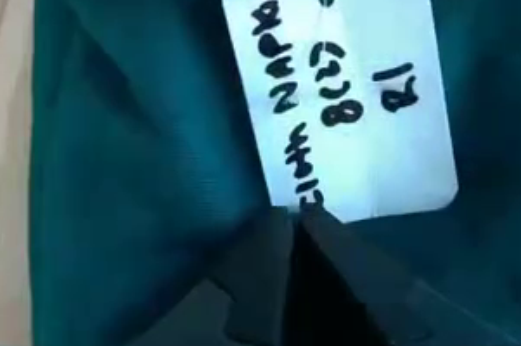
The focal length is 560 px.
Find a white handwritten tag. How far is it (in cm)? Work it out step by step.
Pixel: (347, 76)
Opposite edges: (246, 99), (439, 70)
Size in the image = sqrt((439 - 246)^2 + (99 - 70)^2) = 195 px
Physical size ≈ 3.6 cm
Depth = focal length * physical size / size in the image = 560 * 3.6 / 195 = 10.3 cm
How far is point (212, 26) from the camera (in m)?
0.106
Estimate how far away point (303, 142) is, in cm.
10.7
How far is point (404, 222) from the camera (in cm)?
10.9
